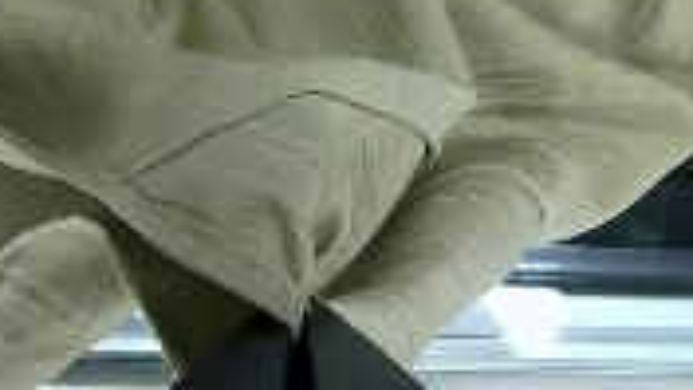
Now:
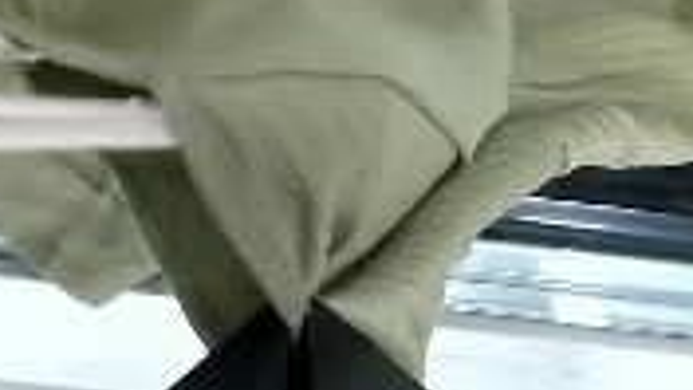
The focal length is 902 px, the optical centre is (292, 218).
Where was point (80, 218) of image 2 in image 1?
out of view
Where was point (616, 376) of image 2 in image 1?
out of view
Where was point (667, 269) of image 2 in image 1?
[628, 305]
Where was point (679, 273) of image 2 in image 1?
[641, 308]
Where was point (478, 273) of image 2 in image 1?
hidden
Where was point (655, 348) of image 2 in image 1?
[623, 389]
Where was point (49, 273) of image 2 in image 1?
out of view
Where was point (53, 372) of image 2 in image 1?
out of view
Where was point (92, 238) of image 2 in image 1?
out of view
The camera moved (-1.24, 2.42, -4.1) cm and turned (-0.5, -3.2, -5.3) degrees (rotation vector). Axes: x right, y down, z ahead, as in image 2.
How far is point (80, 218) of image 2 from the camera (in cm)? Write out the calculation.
In image 1: out of view, so can't triangulate
Estimated depth ≈ 42.3 cm
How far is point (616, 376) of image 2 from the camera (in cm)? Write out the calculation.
In image 1: out of view, so can't triangulate
Estimated depth ≈ 44.5 cm
